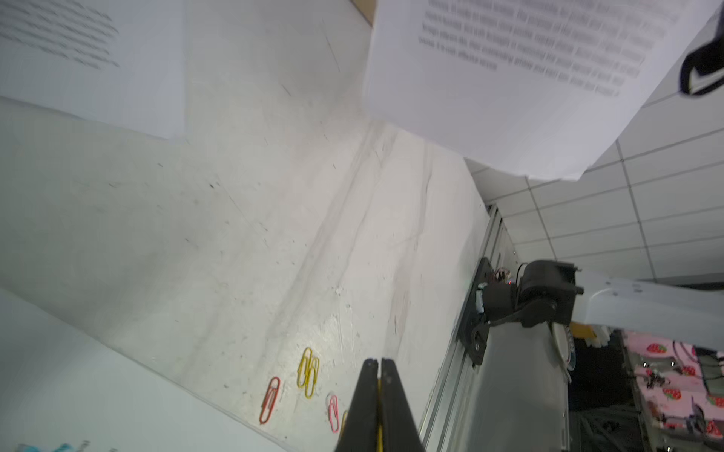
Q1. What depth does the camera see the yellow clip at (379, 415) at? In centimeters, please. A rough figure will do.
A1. roughly 7 centimeters

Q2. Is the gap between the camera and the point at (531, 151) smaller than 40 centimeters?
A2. yes

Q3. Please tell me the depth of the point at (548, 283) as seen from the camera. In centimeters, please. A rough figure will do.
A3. roughly 36 centimeters

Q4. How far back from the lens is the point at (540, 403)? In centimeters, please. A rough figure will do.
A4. roughly 62 centimeters

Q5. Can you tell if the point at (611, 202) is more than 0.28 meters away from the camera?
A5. yes

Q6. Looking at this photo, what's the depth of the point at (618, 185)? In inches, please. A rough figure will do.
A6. roughly 20 inches

